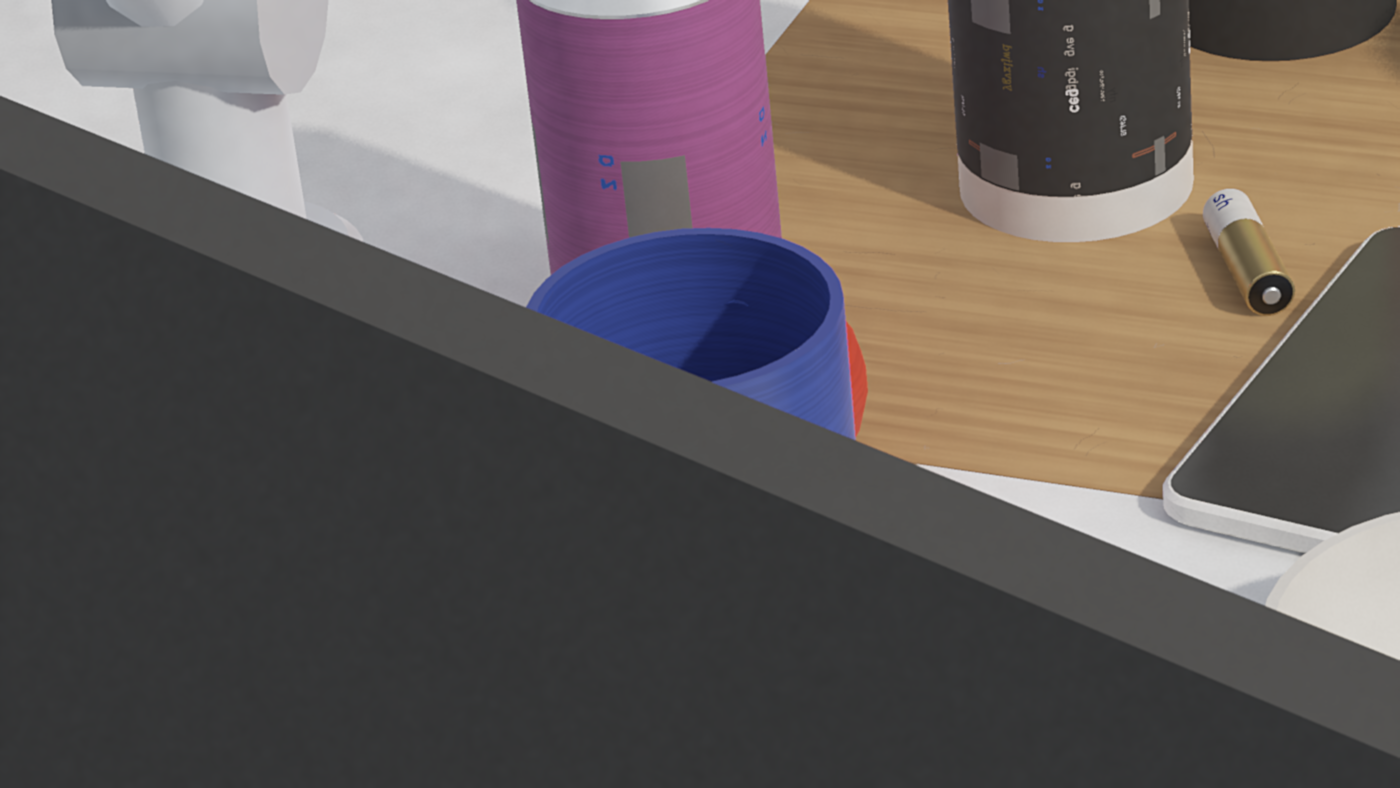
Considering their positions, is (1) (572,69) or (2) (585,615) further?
(1) (572,69)

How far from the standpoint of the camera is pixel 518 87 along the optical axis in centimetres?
129.4

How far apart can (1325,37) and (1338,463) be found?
24.6cm

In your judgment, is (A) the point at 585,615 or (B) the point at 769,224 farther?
(B) the point at 769,224

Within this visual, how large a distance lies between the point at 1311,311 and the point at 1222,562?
0.112m

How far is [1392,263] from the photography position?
3.724 feet

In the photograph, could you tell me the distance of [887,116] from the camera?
1.254m

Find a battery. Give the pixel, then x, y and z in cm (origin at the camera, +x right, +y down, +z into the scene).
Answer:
[1248, 252], at (15.4, -4.0, 113.6)

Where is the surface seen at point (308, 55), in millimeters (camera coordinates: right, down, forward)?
(-108, -93, 1109)

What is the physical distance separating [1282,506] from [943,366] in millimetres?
126

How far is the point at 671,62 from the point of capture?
1073 millimetres

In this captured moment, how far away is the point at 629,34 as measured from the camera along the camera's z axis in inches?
42.01

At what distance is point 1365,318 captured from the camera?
1.111 m

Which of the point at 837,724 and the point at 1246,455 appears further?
the point at 1246,455

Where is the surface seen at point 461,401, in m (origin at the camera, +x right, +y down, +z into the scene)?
(-0.042, 0.001, 0.706)

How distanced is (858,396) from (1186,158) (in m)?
0.178

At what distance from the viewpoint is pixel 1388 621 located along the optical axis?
0.983 metres

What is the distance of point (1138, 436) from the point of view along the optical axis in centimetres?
108.6
